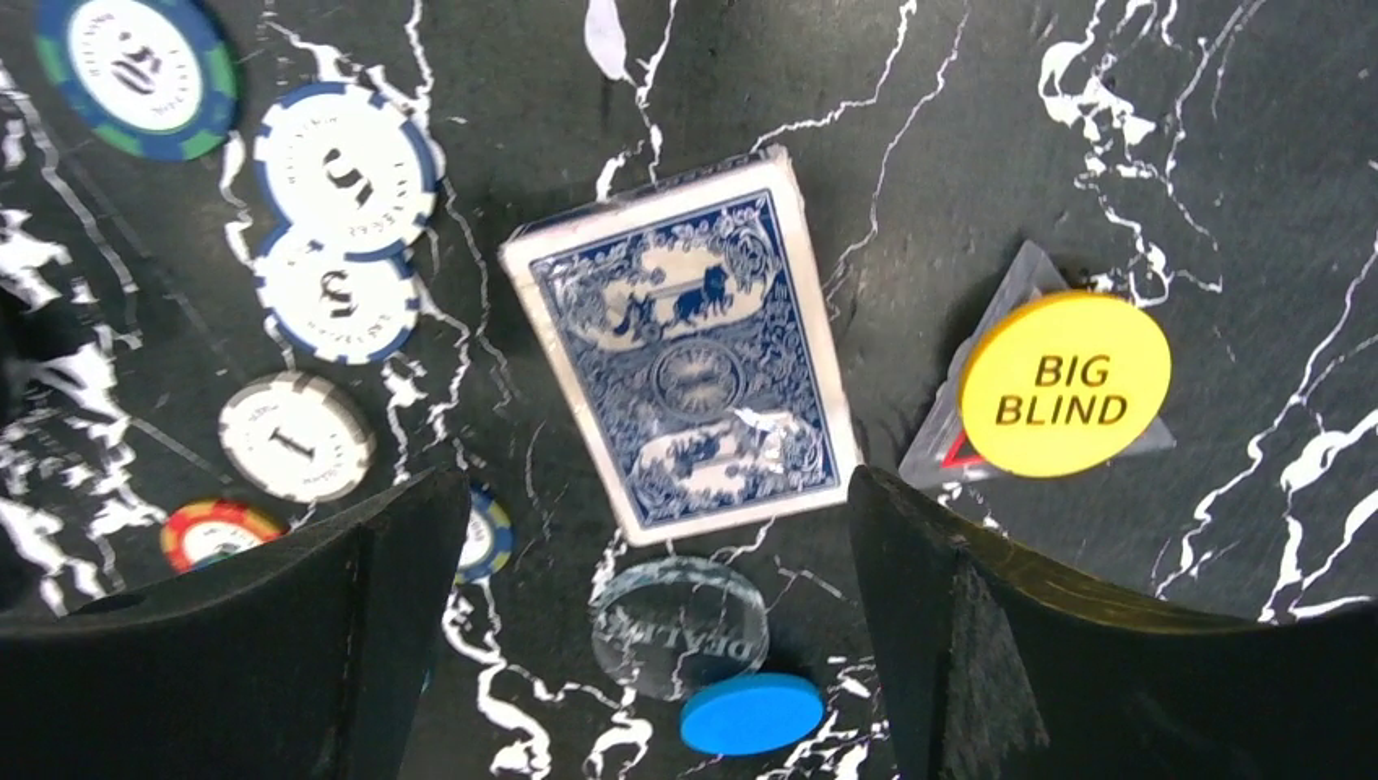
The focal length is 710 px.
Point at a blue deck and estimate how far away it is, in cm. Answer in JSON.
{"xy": [691, 366], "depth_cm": 16.7}
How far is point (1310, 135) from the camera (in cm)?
15.7
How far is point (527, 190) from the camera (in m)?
0.17
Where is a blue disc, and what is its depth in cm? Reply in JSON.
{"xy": [751, 712], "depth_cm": 24.1}
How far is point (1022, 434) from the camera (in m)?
0.18
